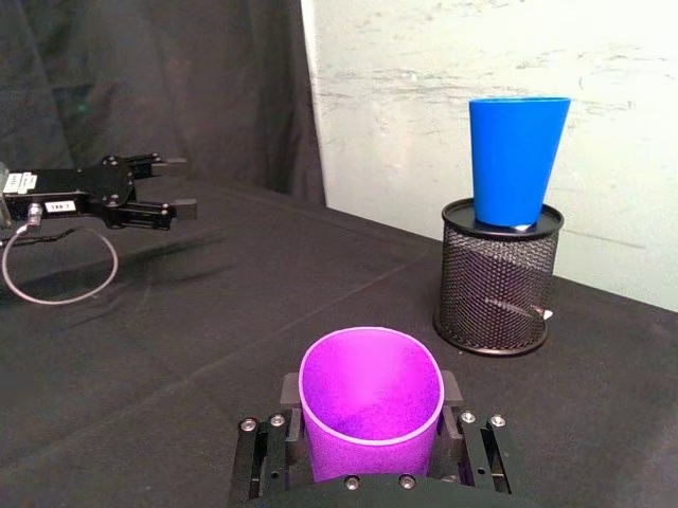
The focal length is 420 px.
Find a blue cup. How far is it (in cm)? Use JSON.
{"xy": [516, 131], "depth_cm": 25.4}
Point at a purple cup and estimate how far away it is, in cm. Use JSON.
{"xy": [371, 381], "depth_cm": 17.0}
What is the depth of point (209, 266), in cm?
48.6
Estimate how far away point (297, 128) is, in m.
1.01
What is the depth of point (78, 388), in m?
0.30
